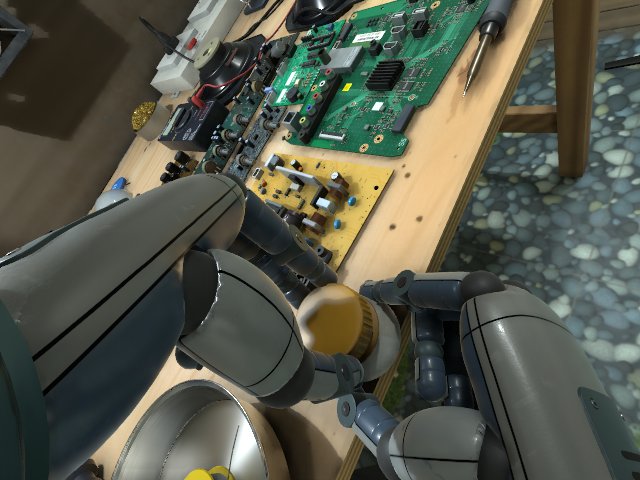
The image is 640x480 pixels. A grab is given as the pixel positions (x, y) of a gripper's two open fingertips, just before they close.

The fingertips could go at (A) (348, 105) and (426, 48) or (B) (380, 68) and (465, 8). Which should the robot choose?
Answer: A

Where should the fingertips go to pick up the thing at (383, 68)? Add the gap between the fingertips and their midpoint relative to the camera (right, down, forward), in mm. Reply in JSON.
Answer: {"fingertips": [[363, 78], [409, 79]], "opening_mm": 50, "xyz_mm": [58, -143, 286]}

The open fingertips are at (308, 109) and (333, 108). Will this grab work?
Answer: Yes

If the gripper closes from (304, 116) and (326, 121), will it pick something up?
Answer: Yes

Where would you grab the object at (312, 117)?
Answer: [[302, 105], [343, 107]]

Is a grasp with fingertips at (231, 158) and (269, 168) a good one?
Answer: No

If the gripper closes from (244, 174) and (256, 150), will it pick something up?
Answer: Yes

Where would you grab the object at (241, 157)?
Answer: [[242, 175], [256, 149]]

